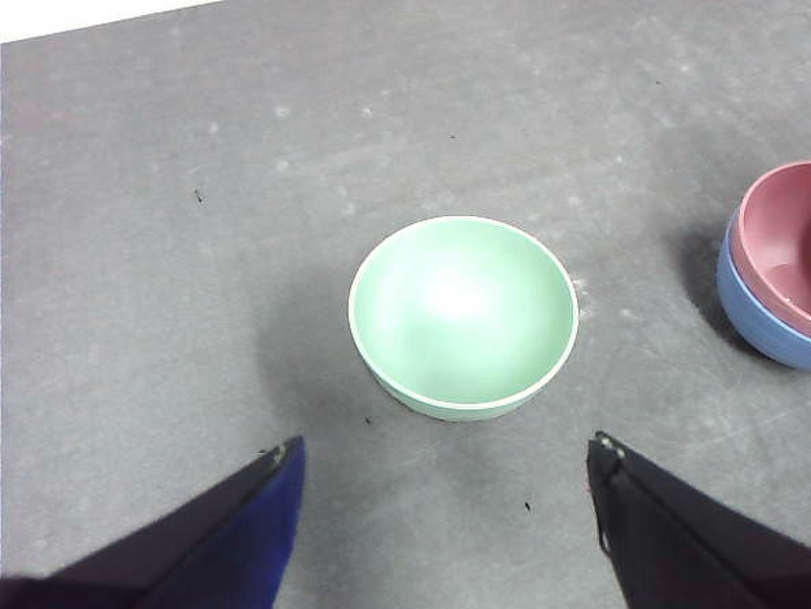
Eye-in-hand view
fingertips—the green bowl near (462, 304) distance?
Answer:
I'd put it at 351 millimetres.
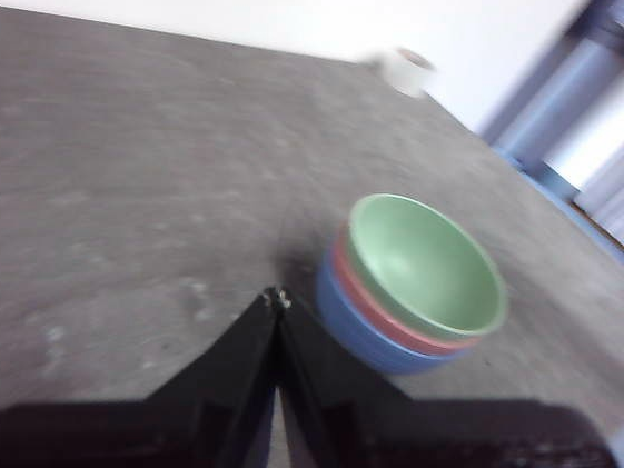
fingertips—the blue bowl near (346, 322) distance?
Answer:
I'd put it at 288 millimetres.
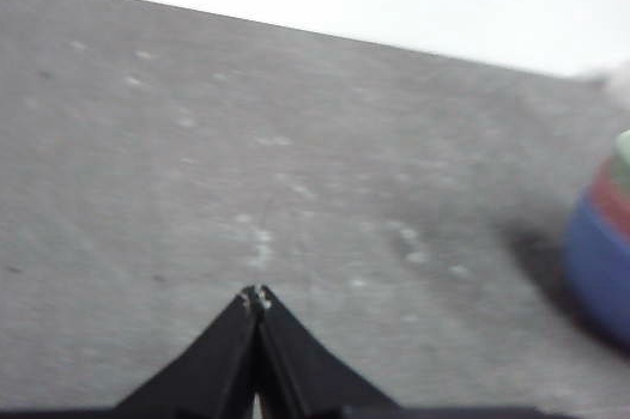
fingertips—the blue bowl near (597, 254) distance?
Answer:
I'd put it at 305 millimetres.
